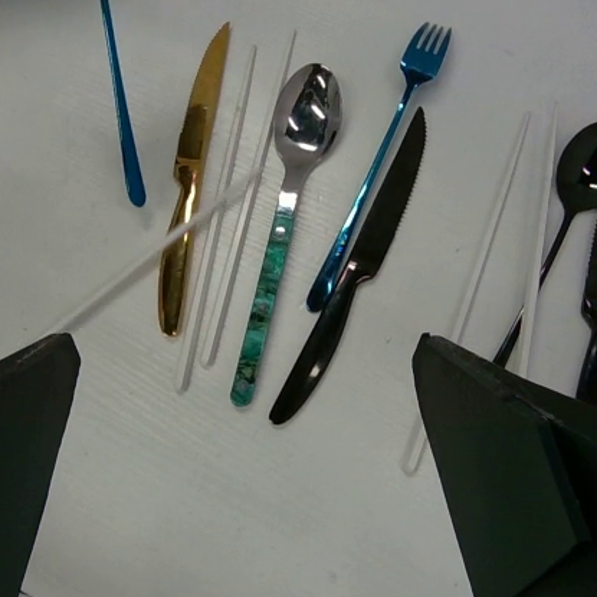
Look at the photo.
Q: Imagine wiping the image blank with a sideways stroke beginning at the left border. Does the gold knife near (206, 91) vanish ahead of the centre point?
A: yes
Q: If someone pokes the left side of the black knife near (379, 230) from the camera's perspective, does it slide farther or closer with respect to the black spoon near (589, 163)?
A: closer
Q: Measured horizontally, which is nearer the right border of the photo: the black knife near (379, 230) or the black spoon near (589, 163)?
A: the black spoon
